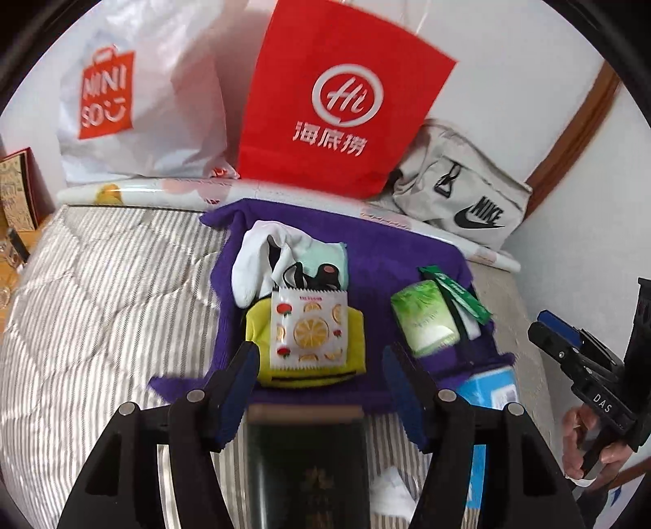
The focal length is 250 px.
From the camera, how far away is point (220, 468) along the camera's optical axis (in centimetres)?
14.5

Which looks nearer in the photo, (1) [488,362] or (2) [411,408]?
(2) [411,408]

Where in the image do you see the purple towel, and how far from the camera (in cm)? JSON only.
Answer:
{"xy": [391, 261], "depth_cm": 32.3}

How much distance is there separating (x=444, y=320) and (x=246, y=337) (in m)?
0.192

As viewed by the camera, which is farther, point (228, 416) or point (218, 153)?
point (218, 153)

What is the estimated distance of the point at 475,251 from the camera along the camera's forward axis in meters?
0.398

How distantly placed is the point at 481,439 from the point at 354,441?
0.097 meters

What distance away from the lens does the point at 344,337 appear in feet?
0.667

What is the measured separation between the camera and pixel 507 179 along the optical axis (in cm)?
35.7

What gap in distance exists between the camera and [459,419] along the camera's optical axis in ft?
0.202

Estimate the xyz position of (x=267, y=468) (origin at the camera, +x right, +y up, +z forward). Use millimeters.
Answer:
(-31, -107, 112)

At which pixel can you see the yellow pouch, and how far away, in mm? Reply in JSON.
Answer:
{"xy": [261, 326], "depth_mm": 187}

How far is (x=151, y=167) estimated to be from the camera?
214mm

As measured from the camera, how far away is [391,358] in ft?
0.346

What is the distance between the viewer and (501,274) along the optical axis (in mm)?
466

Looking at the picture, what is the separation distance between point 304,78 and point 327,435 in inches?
13.13

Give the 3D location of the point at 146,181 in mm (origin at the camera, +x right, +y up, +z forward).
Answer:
(-204, 118, 221)

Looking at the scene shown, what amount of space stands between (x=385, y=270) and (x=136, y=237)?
30.4 cm

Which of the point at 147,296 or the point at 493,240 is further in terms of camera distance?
the point at 493,240
